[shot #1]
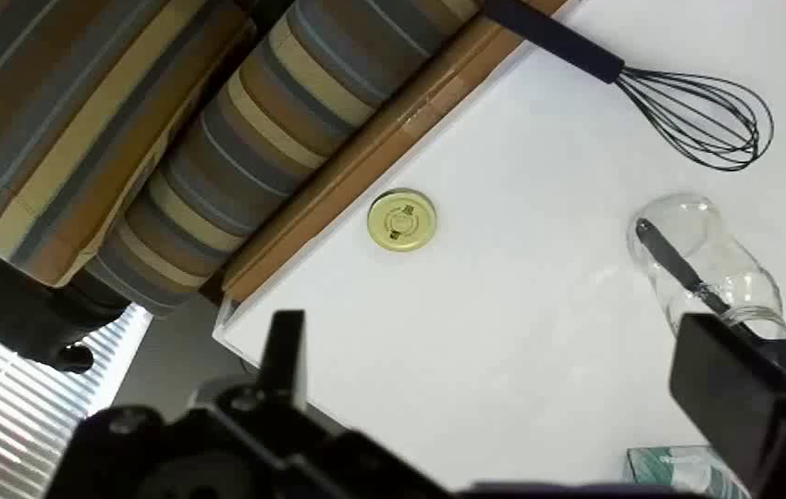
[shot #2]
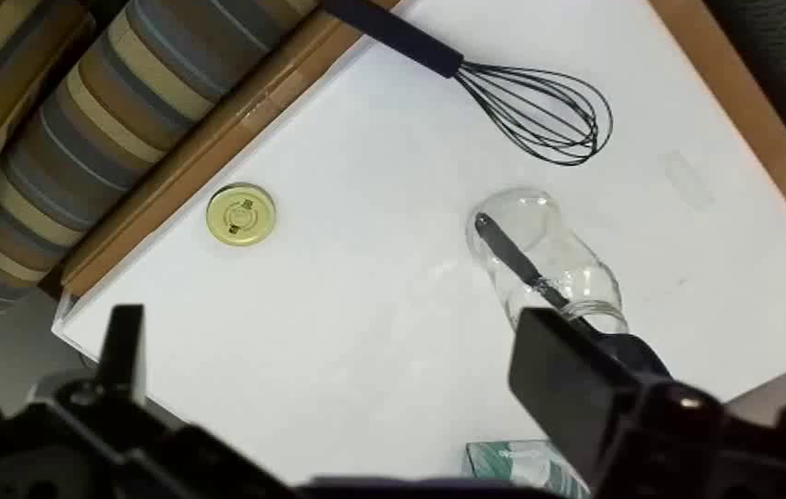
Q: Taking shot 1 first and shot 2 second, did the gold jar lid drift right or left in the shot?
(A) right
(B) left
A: B
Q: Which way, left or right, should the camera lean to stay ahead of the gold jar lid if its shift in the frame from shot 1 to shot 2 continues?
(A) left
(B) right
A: A
